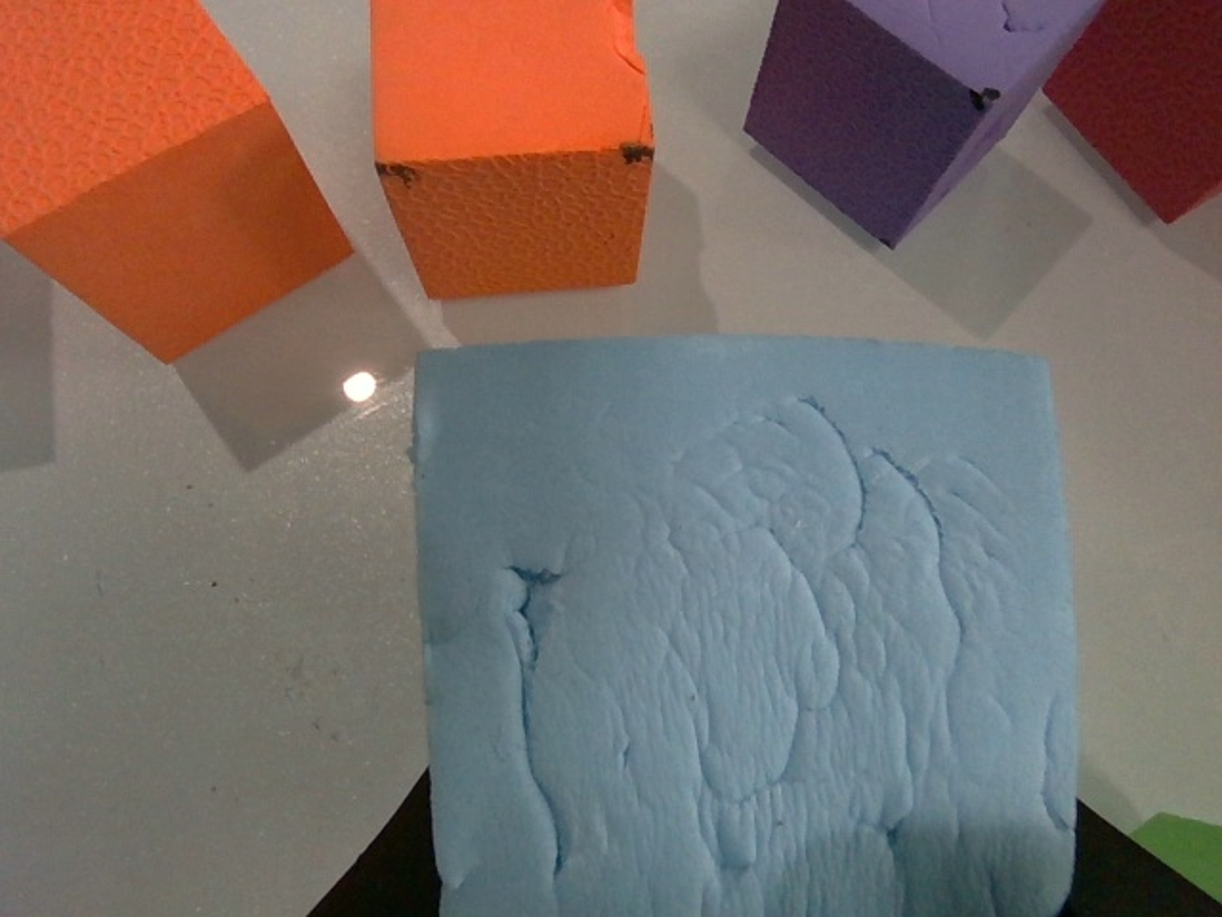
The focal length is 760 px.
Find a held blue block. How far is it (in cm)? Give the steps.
Position in the image: (736, 633)
Edges: (422, 626), (1074, 626)
Span in the image = 1074 - 422 = 652 px
Actual span ≈ 5.5 cm
Distance = focal length * actual span / span in the image = 760 * 5.5 / 652 = 6.4 cm
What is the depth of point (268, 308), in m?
0.212
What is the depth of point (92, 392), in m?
0.204
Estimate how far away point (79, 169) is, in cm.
15.0
